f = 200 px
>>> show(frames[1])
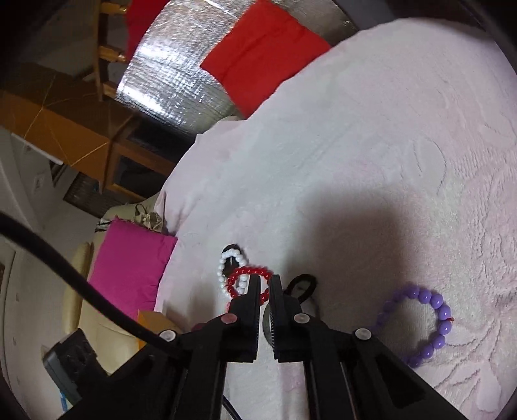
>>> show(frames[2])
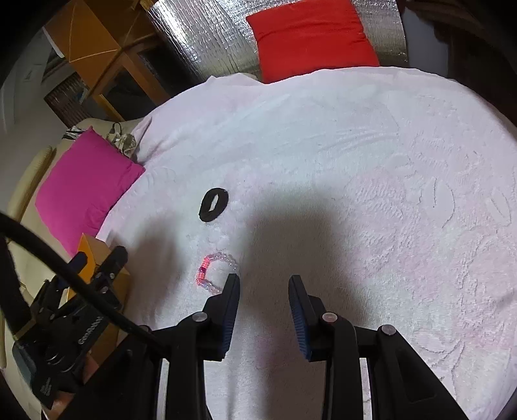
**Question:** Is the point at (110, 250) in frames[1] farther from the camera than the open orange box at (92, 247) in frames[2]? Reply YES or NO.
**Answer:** YES

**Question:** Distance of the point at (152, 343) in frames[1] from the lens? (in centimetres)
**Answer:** 5

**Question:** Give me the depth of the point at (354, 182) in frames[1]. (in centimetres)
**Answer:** 16

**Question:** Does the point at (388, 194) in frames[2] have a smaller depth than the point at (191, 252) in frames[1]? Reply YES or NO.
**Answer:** YES

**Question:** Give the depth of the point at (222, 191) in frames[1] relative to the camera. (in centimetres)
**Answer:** 42

